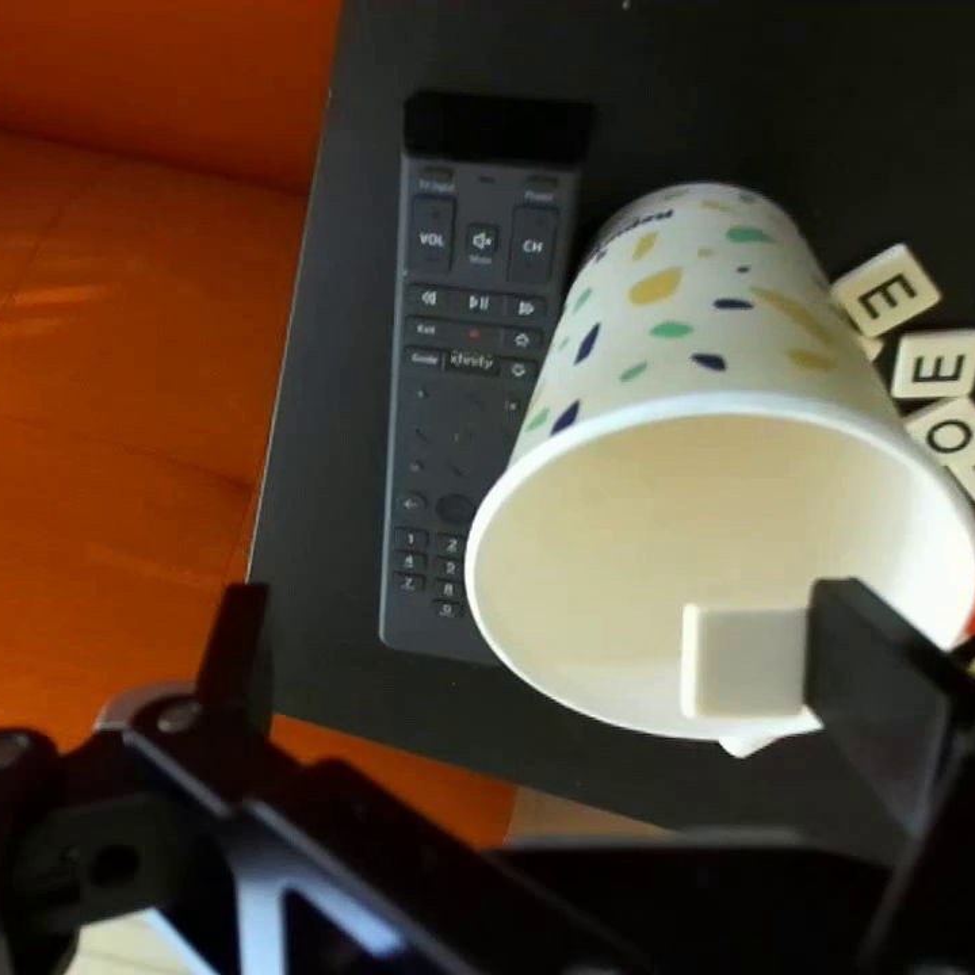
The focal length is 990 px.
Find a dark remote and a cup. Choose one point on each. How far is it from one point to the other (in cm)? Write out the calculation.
Dark remote: pixel (486, 211), depth: about 24.2 cm
Cup: pixel (721, 478), depth: about 24.2 cm
Difference in the image plane: about 8.7 cm
Depth difference = 24.2 - 24.2 = 0.0 cm
Distance = sqrt(difference in the image plane^2 + depth difference^2) = sqrt(8.7^2 + 0.0^2) = 8.7 cm
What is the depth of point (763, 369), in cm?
16.3
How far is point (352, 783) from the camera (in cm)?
9.5
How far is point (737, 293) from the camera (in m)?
0.189
